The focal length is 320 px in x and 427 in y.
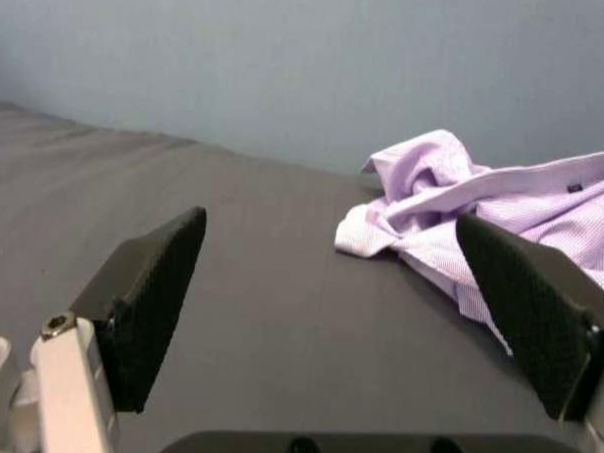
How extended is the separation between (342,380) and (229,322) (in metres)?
0.125

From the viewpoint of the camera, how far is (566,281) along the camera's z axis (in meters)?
0.085

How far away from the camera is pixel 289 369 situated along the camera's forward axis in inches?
12.06

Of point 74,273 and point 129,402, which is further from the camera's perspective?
point 74,273

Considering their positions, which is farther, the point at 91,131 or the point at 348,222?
the point at 91,131

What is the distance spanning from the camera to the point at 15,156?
0.584 meters

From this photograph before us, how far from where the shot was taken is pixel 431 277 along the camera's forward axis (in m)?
0.408

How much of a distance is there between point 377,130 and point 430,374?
46.8cm

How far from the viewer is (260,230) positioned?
0.477 meters

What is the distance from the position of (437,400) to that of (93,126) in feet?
2.677

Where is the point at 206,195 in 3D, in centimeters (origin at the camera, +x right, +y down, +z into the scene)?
(-16.1, -3.9, 54.3)

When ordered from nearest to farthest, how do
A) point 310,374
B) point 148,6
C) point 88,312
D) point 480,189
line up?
point 88,312, point 310,374, point 480,189, point 148,6

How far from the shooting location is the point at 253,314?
1.153 feet

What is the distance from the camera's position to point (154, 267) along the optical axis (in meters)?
0.091

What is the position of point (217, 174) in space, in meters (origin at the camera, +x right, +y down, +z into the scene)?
(-0.161, -0.075, 0.616)

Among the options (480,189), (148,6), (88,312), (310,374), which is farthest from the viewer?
(148,6)

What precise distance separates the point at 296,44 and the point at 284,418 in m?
0.564

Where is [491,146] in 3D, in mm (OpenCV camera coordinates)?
(399, -126, 672)

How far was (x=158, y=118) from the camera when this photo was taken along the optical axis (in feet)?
2.534

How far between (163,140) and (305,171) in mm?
328

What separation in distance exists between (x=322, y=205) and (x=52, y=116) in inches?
27.38

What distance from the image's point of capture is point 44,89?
0.802 metres

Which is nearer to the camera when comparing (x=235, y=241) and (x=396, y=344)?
(x=396, y=344)
